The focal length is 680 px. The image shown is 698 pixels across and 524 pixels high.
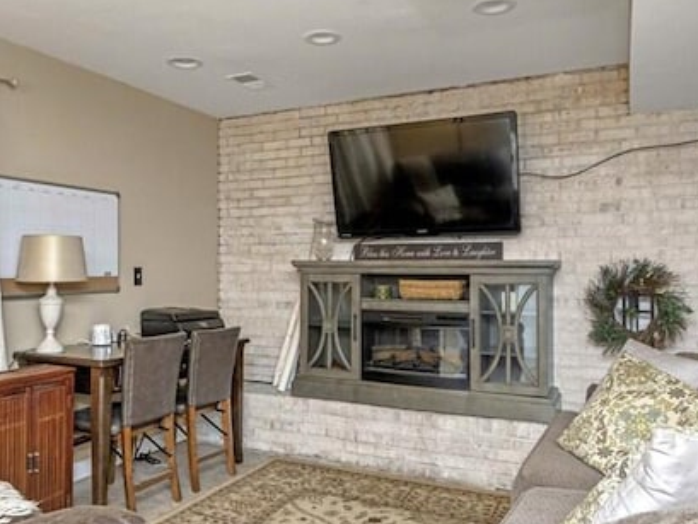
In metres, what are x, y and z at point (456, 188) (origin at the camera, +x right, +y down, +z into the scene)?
(0.64, -0.44, 4.16)

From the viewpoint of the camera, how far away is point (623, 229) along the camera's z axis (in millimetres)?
3977

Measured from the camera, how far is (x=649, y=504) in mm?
1378

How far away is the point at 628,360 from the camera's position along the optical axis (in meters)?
2.78

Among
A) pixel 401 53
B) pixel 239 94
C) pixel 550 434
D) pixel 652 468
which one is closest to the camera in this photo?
pixel 652 468

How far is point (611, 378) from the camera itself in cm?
275

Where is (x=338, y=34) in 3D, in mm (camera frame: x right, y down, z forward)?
(-54, -1099, 3342)

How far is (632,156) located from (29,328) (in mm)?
3410

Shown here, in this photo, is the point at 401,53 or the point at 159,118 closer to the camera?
the point at 401,53

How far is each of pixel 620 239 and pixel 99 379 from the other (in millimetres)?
2896

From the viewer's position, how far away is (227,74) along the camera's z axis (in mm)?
3937

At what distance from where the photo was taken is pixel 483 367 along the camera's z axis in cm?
397

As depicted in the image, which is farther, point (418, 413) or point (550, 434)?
point (418, 413)

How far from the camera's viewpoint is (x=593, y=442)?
2450 mm

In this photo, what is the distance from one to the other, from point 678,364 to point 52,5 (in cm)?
299

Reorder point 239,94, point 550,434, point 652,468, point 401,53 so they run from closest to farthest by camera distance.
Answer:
1. point 652,468
2. point 550,434
3. point 401,53
4. point 239,94

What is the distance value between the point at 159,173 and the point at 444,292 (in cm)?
198

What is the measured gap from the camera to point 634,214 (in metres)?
3.96

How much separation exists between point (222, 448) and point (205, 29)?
2.47m

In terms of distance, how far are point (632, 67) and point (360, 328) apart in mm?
2084

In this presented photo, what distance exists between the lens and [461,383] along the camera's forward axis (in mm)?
4046

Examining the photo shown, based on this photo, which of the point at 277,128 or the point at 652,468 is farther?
the point at 277,128

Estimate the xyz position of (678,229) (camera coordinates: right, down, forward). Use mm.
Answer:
(1782, -174, 3870)
